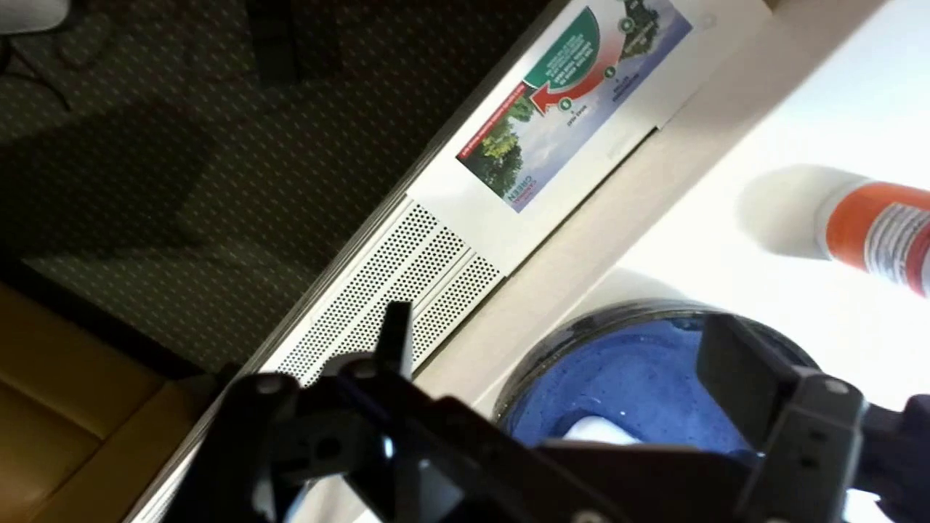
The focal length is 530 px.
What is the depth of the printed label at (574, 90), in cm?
44.7
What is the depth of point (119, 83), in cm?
104.6
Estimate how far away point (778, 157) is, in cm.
29.1
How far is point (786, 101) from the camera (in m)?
0.282
